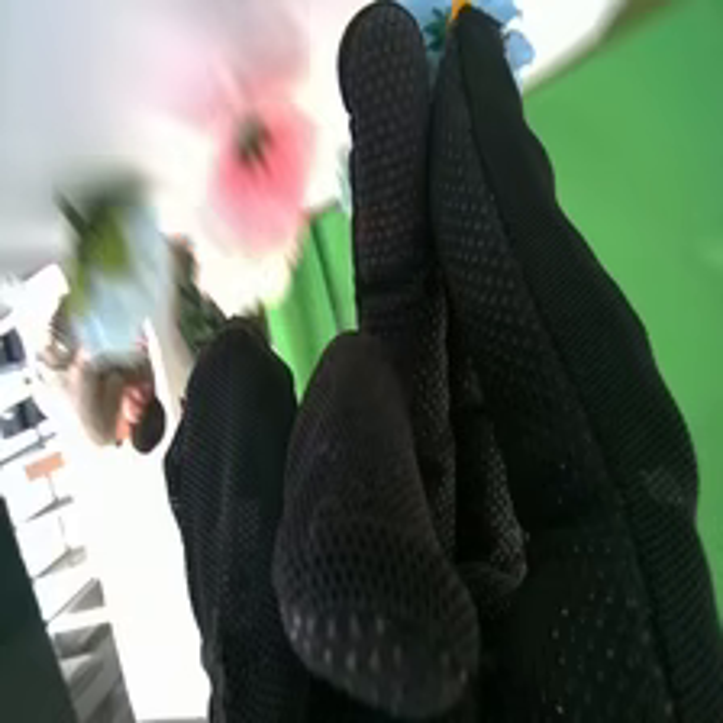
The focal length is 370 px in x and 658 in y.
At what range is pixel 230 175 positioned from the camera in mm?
137

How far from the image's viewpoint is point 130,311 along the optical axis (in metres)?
0.150

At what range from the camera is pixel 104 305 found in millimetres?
148

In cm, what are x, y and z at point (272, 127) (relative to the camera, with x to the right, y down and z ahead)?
(-3.5, -4.9, 13.7)

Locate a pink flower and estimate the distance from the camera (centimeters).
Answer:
(263,179), 13.3 centimeters

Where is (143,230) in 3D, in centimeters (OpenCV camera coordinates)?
(-9.7, -3.1, 15.8)

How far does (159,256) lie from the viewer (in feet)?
0.526

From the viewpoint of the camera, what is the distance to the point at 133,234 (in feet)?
0.510

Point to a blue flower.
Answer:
(518, 46)

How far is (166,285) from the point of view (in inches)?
6.45

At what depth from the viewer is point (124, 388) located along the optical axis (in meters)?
1.980

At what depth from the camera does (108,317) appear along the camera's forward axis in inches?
5.83
